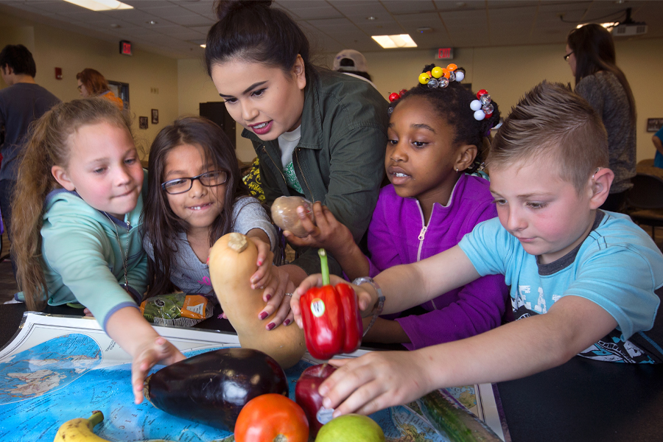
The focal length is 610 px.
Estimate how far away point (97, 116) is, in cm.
120.6
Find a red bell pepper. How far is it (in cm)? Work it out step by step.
Location: (330, 317)
Edges: (323, 249), (334, 353)
Apparent span = sqrt((334 - 323)**2 + (353 - 249)**2) = 105 px
Actual span ~ 13.7 cm
Distance from the camera = focal length * actual span / apparent span = 610 * 13.7 / 105 = 79.6 cm
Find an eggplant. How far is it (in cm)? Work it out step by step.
Location: (215, 385)
Edges: (146, 397), (284, 373)
Apparent span = sqrt((284 - 146)**2 + (397 - 373)**2) = 140 px
Actual span ~ 18.3 cm
Distance from the camera = focal length * actual span / apparent span = 610 * 18.3 / 140 = 79.7 cm
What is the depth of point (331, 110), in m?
1.32
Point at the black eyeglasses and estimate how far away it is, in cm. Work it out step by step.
Location: (188, 182)
Edges: (161, 188), (227, 175)
Apparent span = sqrt((227 - 161)**2 + (188 - 175)**2) = 67 px
Actual span ~ 13.8 cm
Distance from the camera = focal length * actual span / apparent span = 610 * 13.8 / 67 = 125.6 cm
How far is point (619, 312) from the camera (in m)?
0.85
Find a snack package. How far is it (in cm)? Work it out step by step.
Location: (177, 309)
Edges: (141, 310), (213, 309)
Apparent span = sqrt((213 - 141)**2 + (310 - 309)**2) = 72 px
Actual span ~ 13.6 cm
Distance from the camera = focal length * actual span / apparent span = 610 * 13.6 / 72 = 115.2 cm
